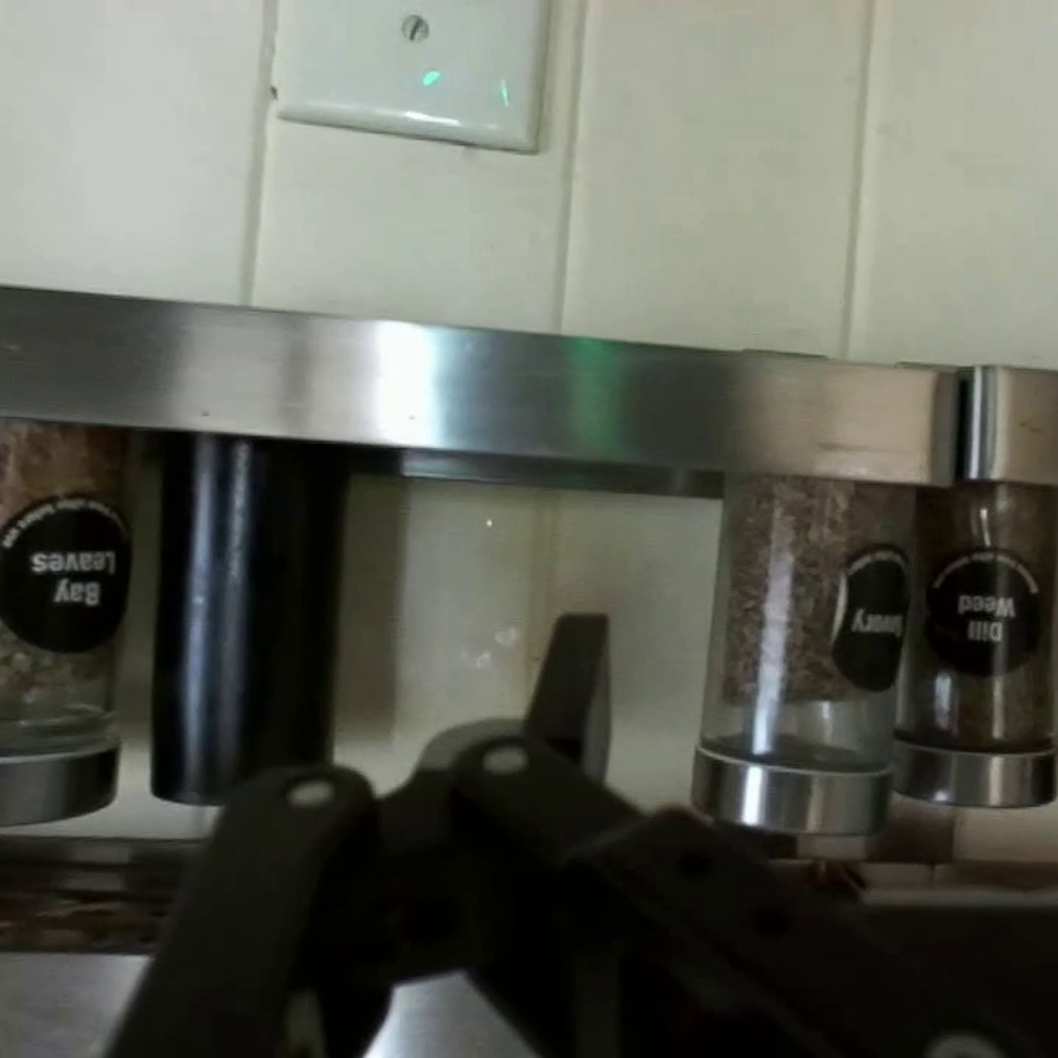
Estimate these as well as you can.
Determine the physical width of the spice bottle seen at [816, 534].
~41mm.
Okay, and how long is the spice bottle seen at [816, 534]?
~75mm.
